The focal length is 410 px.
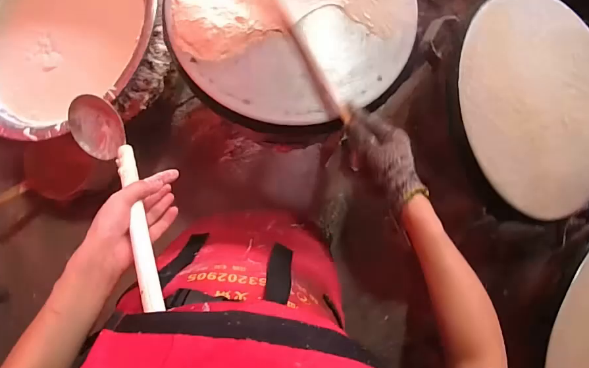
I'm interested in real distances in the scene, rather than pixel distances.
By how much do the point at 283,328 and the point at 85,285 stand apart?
0.200 meters

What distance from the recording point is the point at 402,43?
551mm

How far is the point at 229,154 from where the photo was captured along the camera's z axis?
4.407 feet

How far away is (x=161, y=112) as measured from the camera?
4.307ft

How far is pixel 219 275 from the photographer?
464 millimetres

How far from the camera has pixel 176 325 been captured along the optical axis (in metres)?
0.281

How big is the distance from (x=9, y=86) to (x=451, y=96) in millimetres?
902

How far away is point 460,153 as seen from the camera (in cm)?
59.8

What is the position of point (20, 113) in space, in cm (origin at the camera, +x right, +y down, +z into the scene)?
(-58.8, -13.7, 72.3)

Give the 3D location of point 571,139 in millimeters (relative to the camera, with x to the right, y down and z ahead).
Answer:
(471, -50, 562)

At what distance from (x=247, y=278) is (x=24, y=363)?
267mm

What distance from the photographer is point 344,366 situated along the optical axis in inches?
10.85

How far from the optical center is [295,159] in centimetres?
135.9

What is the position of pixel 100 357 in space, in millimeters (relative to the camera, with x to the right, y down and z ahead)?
(-121, 122, 231)

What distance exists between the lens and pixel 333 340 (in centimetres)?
31.0
